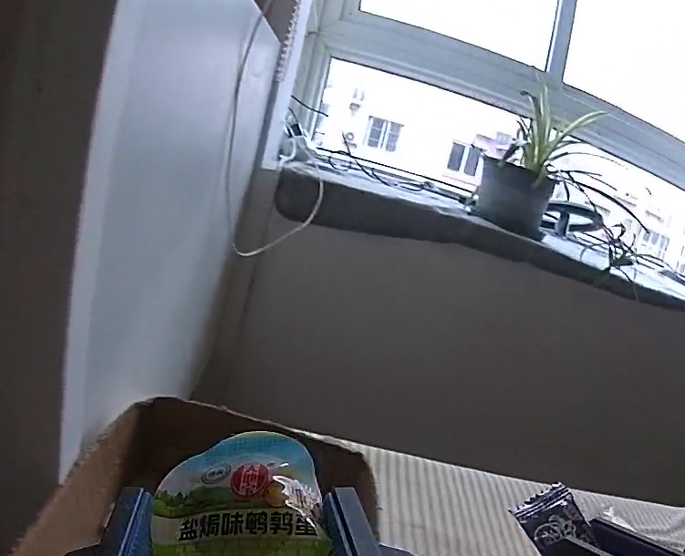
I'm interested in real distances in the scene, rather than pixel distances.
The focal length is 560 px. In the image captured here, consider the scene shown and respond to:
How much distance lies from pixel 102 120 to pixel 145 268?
0.578 ft

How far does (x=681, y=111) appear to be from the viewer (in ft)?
5.27

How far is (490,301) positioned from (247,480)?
837 millimetres

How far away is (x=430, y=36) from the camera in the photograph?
59.91 inches

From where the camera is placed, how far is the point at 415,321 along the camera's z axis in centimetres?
90.8

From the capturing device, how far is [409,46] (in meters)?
1.52

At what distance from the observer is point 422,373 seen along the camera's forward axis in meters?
0.93

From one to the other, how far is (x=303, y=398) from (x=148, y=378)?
505 millimetres

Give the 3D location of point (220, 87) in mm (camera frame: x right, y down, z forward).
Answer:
(-101, -171, 469)

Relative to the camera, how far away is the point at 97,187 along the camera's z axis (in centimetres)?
22.6

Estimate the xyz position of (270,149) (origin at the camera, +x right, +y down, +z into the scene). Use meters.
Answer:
(-0.110, -0.209, 0.886)

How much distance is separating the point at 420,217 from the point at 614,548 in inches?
29.06

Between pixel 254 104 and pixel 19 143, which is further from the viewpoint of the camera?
pixel 254 104

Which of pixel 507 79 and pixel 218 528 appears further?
pixel 507 79

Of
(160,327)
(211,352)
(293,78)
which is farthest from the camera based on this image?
(293,78)

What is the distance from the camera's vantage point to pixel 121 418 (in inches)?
12.83

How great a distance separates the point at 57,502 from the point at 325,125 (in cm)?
147.7

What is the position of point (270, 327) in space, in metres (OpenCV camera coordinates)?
(-0.117, 0.081, 0.909)

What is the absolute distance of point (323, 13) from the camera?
147.7cm

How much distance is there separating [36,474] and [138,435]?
0.367 feet

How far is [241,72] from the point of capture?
1.779 feet

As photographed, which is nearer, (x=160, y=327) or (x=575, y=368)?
(x=160, y=327)

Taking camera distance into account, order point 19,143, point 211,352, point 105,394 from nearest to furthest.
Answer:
point 19,143 < point 105,394 < point 211,352
